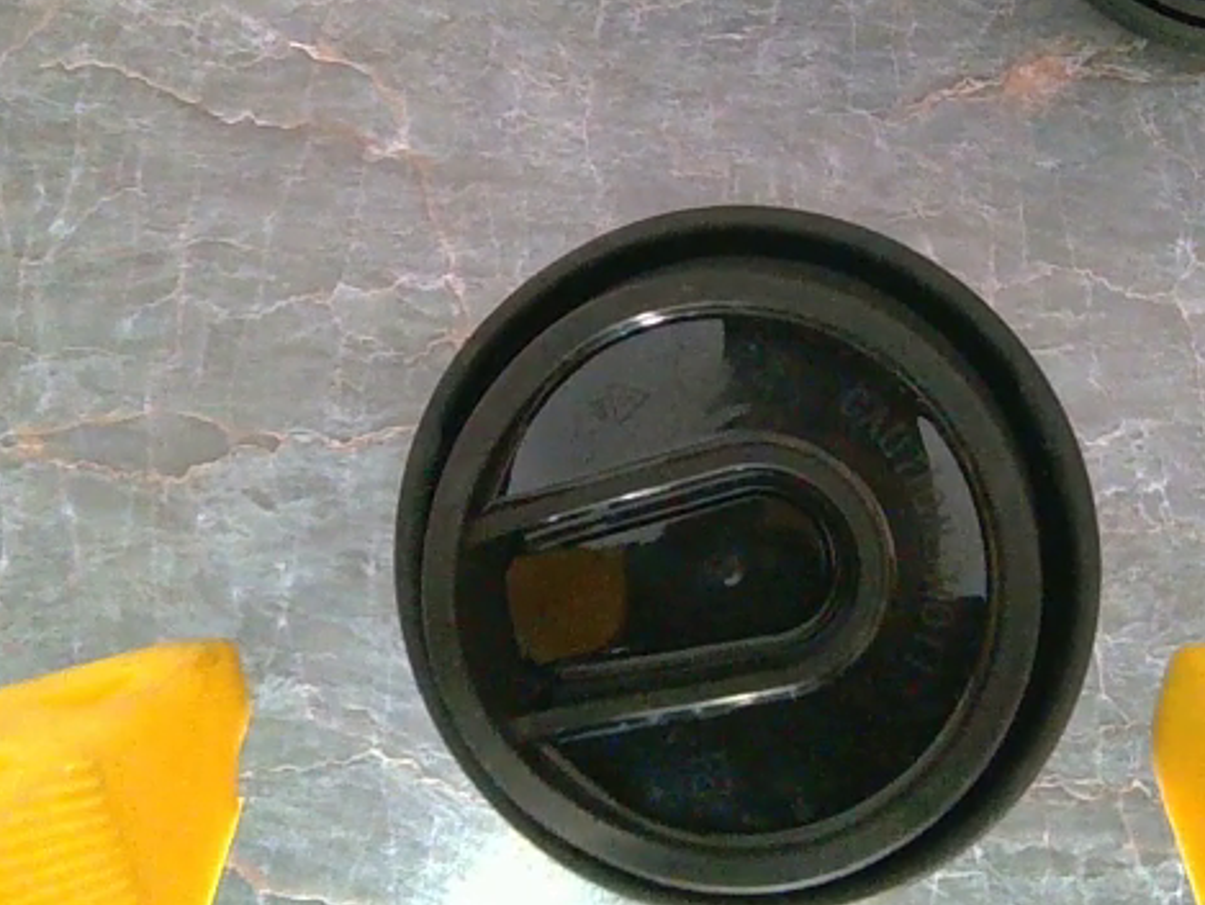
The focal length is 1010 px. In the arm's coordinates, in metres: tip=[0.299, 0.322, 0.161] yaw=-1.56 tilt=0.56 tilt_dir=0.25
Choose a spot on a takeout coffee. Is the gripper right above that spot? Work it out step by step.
Takeout coffee: pixel (743, 559)
Spot straight below the gripper: (734, 637)
Gap right in the picture ~ 0.001 m
Gap up in the picture ~ 0.009 m
Picture right, in the arm's axes = (cos(yaw), sin(yaw)) = (cos(-1.56), sin(-1.56)) = (0.011, -1.000)
Picture up, in the arm's axes = (-sin(yaw), cos(yaw)) = (1.000, 0.011)
Move = gap right * picture right + gap up * picture up = 0.001 * (0.011, -1.000) + 0.009 * (1.000, 0.011) = (0.009, -0.001) m
Goal = tip + move = (0.299, 0.322) + (0.009, -0.001) = (0.308, 0.321) m
Distance to move = sqrt(0.009**2 + (-0.001)**2) = 0.009 m
Lined up (within 0.02 m)? 0.009 < 0.02, so yes
